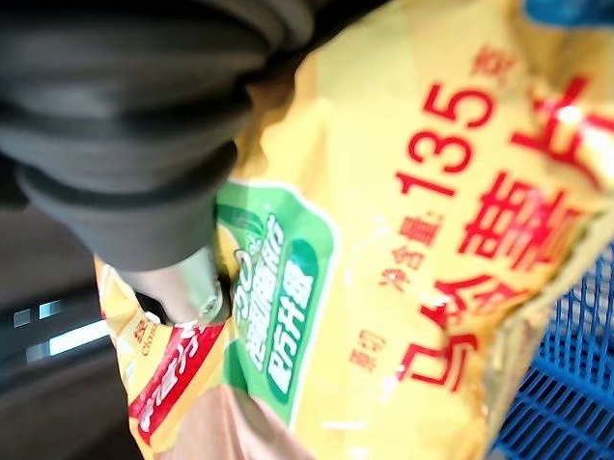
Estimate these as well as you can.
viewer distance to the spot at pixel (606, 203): 1.9 inches
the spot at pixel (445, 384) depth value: 2.3 inches
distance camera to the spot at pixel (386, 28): 2.1 inches
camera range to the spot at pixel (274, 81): 2.5 inches
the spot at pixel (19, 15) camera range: 1.4 inches
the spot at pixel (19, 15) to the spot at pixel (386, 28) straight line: 2.0 inches
